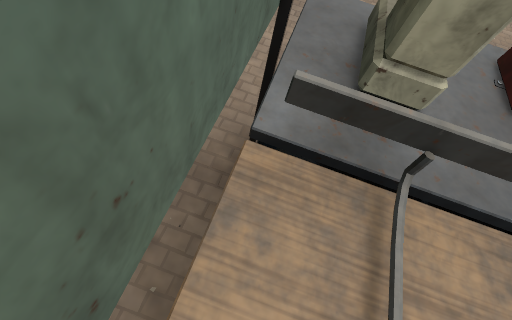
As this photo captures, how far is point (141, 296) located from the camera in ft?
3.600

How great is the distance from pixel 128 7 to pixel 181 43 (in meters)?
0.100

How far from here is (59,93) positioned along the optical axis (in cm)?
15.5

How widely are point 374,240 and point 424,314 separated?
0.421ft

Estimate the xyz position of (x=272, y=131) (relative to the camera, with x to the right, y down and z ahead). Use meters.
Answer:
(0.036, -0.062, 0.542)

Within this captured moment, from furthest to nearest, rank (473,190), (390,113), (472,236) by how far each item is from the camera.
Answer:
1. (473,190)
2. (472,236)
3. (390,113)

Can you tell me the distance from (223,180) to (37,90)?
1296 millimetres

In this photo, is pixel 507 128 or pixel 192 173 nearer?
pixel 507 128

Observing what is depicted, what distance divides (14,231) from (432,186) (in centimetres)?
64.9

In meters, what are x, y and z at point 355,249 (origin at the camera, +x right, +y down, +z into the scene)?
(0.175, 0.158, 0.441)

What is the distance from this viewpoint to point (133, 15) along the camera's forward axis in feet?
0.635

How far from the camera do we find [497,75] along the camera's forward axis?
782 millimetres

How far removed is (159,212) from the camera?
41.3cm

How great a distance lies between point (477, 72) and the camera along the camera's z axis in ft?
2.539

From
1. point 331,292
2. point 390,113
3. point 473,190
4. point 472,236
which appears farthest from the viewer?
point 473,190

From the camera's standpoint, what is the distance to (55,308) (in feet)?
0.752

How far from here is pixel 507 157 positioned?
1.220 ft

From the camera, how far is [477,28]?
0.454 m

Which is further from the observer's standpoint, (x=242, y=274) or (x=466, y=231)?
(x=466, y=231)

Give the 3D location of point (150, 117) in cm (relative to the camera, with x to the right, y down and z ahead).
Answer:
(-11.6, -4.7, 27.4)

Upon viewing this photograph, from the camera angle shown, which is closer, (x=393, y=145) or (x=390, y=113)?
(x=390, y=113)

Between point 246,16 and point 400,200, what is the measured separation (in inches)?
17.81

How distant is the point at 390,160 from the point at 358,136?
0.280ft
